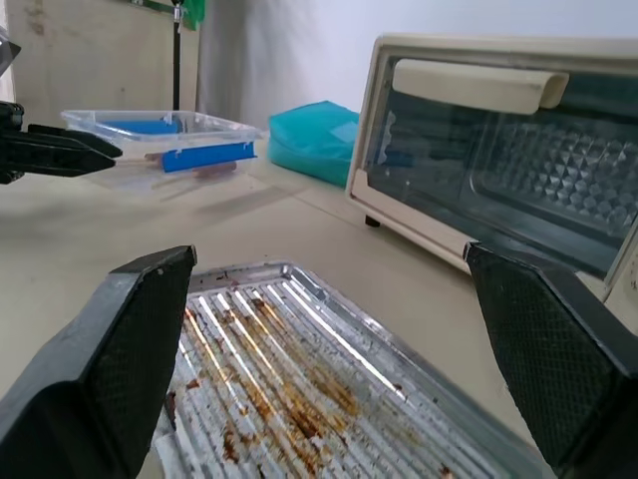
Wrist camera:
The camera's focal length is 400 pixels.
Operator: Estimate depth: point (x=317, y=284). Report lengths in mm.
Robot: About 287 mm
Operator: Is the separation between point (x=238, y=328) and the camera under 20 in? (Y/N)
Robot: Y
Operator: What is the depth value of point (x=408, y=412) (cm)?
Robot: About 19.4 cm
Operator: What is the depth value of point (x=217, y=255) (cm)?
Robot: About 32.6 cm
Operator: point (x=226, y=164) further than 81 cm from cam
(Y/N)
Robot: N
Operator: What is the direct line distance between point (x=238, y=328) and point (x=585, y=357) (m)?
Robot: About 0.198 m
